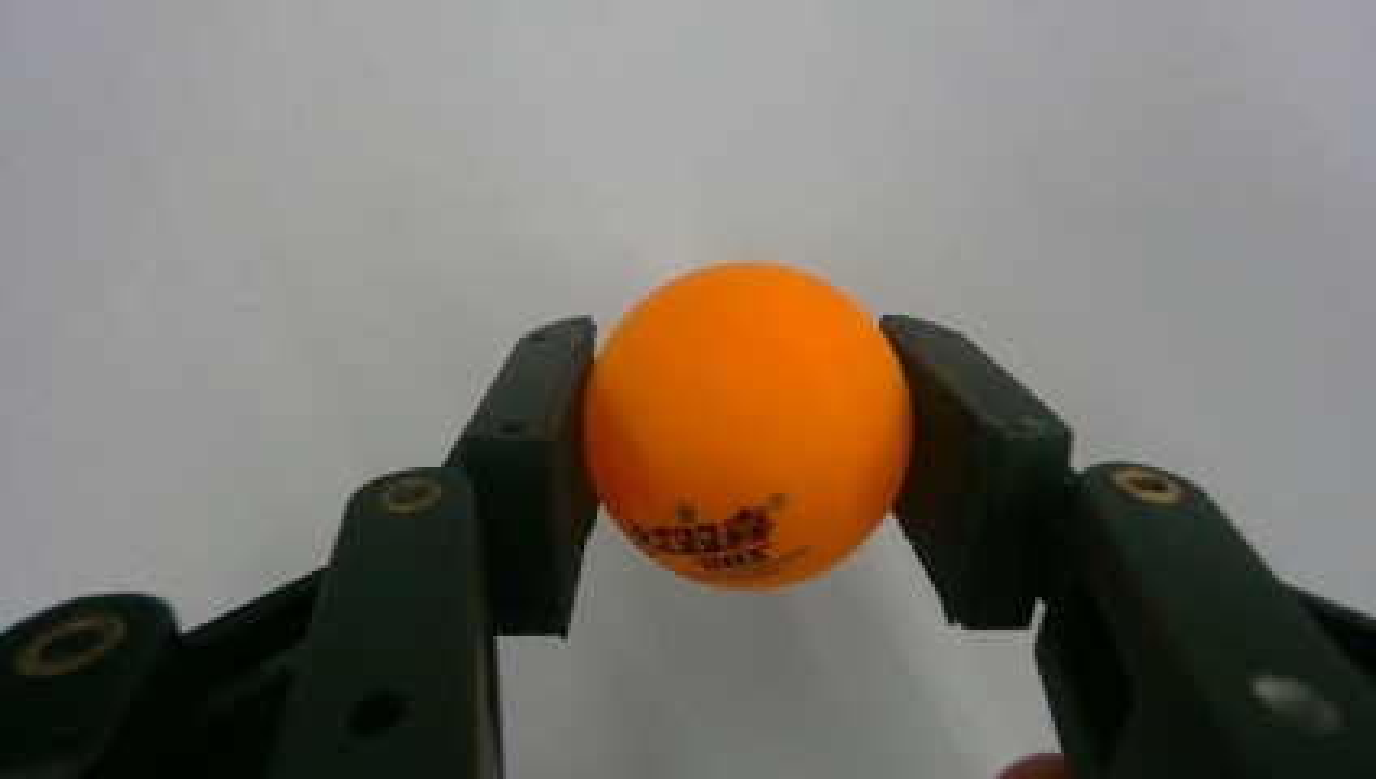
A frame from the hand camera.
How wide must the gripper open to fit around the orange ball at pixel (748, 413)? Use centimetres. 4.2 centimetres
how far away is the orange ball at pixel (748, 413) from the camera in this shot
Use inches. 3.2 inches
